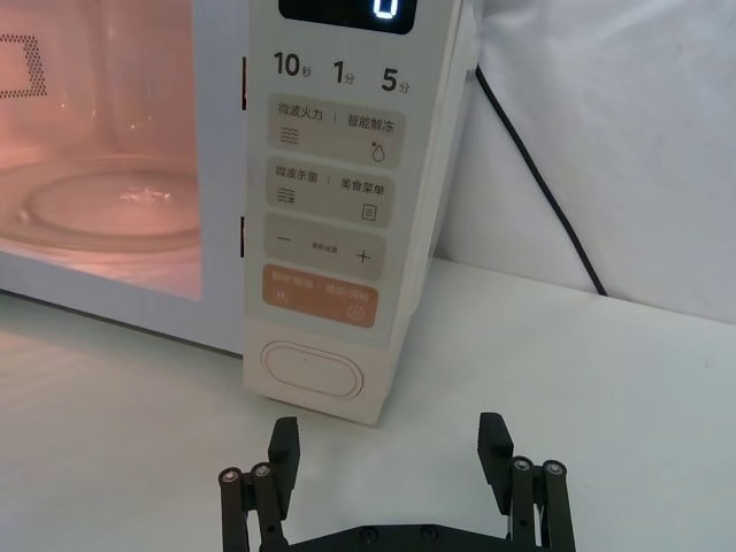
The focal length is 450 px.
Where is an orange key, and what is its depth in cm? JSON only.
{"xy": [321, 301], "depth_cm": 22.4}
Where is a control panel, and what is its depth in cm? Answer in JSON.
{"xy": [332, 206], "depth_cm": 20.1}
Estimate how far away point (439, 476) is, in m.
0.245
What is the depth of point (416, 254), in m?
0.220
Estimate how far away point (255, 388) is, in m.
0.261
